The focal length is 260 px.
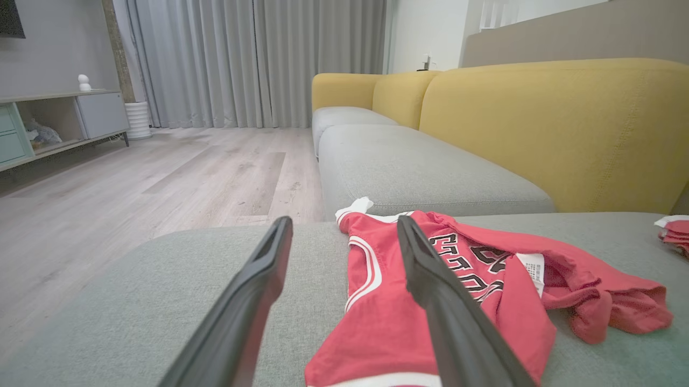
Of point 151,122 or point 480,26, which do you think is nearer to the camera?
point 480,26

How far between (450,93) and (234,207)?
1172mm

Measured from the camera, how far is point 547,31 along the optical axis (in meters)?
1.046

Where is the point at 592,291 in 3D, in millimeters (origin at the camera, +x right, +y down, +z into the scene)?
(213, 74, 217)

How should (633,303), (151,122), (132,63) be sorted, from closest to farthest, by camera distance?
(633,303), (132,63), (151,122)

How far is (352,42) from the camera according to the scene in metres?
3.149

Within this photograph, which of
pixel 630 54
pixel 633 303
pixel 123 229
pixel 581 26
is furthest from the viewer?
pixel 123 229

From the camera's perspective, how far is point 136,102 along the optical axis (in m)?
2.683

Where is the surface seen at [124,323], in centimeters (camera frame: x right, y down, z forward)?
(-21.0, 11.3, 24.1)

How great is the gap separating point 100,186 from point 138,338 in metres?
1.755

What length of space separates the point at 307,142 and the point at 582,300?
2.567 meters

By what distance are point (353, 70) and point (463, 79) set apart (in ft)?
8.006

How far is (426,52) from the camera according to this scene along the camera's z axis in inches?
82.80

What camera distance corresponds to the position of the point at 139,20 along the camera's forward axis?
2.709 meters

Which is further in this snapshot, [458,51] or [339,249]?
[458,51]

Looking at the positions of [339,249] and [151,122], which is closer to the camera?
[339,249]

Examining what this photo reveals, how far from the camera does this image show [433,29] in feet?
6.439

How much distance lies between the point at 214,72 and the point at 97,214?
251.1 cm

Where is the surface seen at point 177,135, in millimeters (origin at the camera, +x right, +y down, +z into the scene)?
(-1833, -771, 2825)

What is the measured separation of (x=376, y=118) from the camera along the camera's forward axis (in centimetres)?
183.6

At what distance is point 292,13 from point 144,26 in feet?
5.339

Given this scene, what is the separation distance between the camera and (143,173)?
1682 millimetres

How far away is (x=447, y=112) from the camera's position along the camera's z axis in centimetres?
126.5
